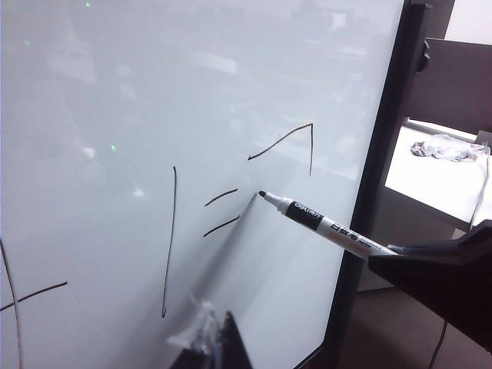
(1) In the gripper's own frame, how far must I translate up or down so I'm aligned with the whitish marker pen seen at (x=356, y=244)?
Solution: 8.5cm down
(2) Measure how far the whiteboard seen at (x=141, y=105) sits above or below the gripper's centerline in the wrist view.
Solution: 2.2cm up
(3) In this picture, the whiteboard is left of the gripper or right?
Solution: Left
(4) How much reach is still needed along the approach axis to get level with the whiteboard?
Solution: 13.3cm
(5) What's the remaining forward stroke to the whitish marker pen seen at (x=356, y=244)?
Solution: 14.2cm
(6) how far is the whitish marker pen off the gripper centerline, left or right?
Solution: 8.5cm right
